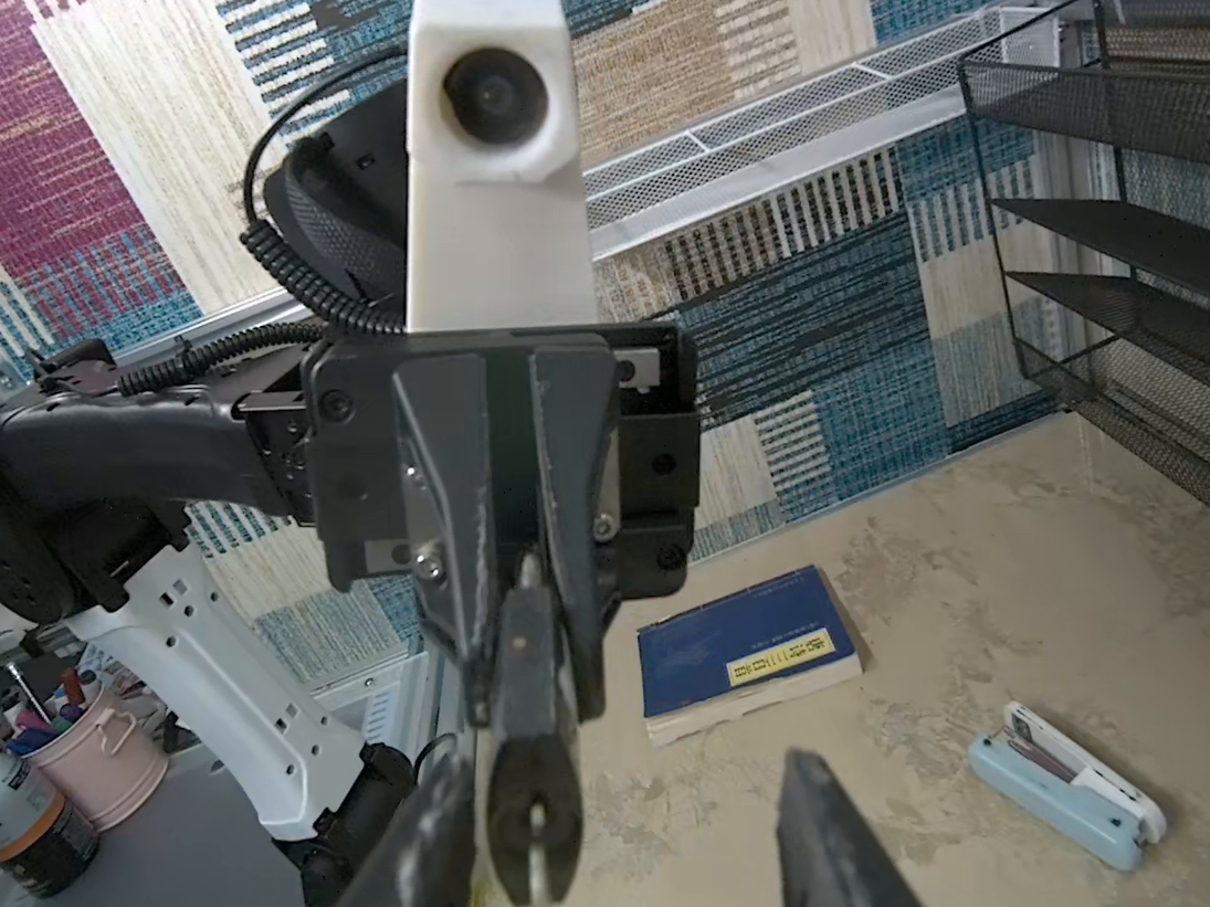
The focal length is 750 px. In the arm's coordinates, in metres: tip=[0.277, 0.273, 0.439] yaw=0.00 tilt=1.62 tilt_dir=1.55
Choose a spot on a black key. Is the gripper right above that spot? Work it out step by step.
Black key: pixel (534, 737)
Where the gripper would land: below the image
Error right in the image ≈ -0.008 m
Error up in the image ≈ 0.004 m
Image right, in the arm's axes = (cos(yaw), sin(yaw)) = (cos(0.00), sin(0.00)) = (1.000, 0.000)
Image up, in the arm's axes = (-sin(yaw), cos(yaw)) = (0.000, 1.000)
Move = error right × image right + error up × image up = -0.008 × (1.000, 0.000) + 0.004 × (0.000, 1.000) = (-0.008, 0.004) m
Goal = tip + move = (0.277, 0.273) + (-0.008, 0.004) = (0.269, 0.277) m
Distance to move = √((-0.008)² + 0.004²) = 0.009 m
Lined up (within 0.02 m)? 0.009 < 0.02, so yes
